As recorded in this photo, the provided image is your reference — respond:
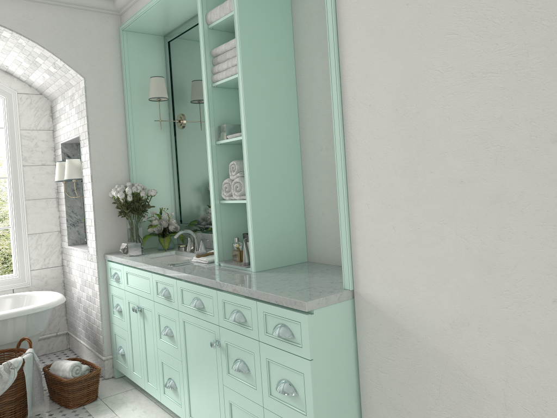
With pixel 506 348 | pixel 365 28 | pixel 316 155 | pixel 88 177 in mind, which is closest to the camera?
pixel 506 348

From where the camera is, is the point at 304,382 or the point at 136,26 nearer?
the point at 304,382

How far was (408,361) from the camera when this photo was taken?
215 centimetres

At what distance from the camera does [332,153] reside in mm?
3043

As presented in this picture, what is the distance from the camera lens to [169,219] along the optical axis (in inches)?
175

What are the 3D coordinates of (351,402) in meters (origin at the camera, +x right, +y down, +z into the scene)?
(0.36, 1.05, 2.37)

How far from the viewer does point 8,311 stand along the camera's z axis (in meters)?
4.07

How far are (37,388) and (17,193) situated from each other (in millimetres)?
2132

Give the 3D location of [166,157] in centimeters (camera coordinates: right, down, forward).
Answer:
(-111, -31, 477)

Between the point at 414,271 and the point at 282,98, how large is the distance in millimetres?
1563

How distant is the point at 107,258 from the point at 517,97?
145 inches

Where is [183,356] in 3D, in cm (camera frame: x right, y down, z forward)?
(-65, 113, 326)

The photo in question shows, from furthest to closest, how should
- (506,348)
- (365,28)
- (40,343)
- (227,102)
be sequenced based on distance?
(40,343) > (227,102) > (365,28) > (506,348)

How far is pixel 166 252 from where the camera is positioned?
4305mm

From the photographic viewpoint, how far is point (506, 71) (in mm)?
1731

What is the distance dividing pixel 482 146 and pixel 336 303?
3.30 ft

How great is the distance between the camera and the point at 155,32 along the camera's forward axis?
4651 millimetres

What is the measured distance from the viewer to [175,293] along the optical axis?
3.30m

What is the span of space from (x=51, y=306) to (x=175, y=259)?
117 cm

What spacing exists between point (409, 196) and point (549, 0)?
2.91 feet

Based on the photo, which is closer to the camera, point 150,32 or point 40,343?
point 150,32

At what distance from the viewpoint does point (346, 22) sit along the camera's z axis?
2.32m
